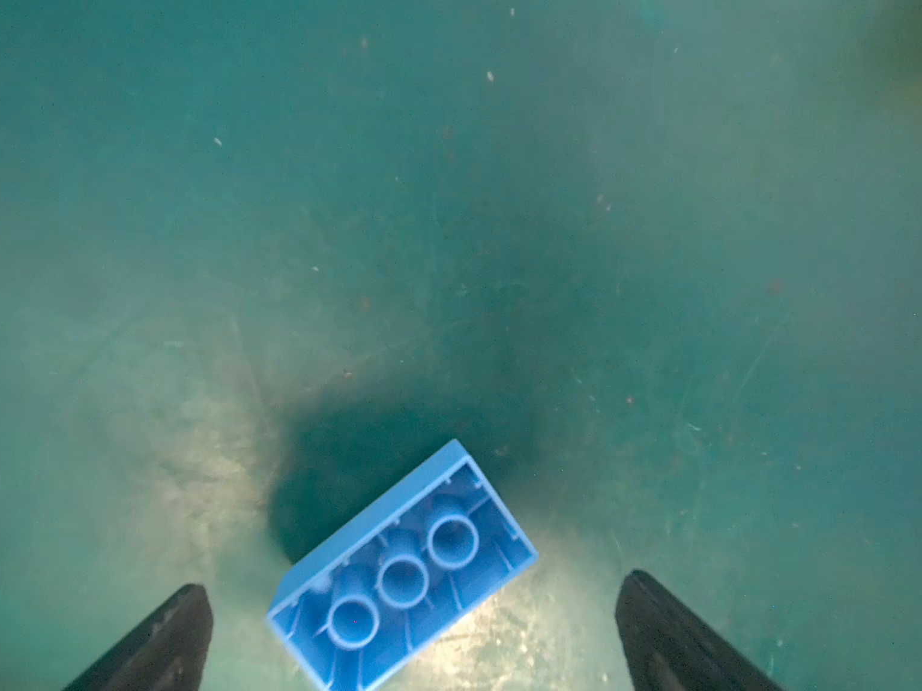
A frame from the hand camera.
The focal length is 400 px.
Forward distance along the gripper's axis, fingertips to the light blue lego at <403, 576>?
0.9 centimeters
